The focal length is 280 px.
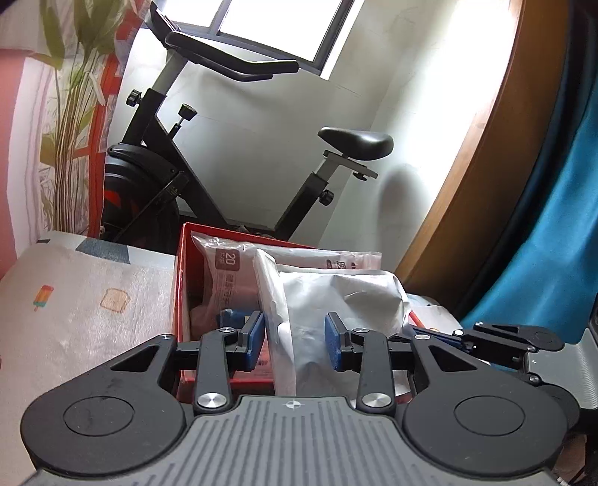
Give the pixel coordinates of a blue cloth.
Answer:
(553, 243)

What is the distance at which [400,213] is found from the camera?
843 millimetres

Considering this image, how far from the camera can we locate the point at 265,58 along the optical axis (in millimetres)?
867

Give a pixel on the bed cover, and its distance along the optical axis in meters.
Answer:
[75, 307], 0.282 meters

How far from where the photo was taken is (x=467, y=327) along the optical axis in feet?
2.066

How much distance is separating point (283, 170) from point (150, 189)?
55.7 centimetres

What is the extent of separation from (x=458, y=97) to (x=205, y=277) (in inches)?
33.31

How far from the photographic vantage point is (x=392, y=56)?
3.063 ft

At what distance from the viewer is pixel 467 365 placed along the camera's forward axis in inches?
2.81

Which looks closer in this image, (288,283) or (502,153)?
(288,283)

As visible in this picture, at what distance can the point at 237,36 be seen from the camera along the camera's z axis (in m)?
0.907

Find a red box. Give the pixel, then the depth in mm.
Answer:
(178, 284), 224 mm

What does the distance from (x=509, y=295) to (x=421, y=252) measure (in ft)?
0.917

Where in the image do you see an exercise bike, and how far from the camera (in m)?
[176, 157], 0.740 m

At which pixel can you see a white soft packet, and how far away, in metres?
[336,299], 0.153 metres

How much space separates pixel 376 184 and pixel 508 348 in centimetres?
91.4

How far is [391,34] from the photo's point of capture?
878 mm

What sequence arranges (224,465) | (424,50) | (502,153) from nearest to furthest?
1. (224,465)
2. (502,153)
3. (424,50)

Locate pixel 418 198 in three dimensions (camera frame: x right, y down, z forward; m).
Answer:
(0.373, -0.159, 0.779)

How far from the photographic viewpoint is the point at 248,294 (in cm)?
33.5

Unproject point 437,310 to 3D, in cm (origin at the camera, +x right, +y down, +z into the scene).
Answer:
(38.6, 16.1, 67.4)

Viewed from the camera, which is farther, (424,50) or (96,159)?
(424,50)
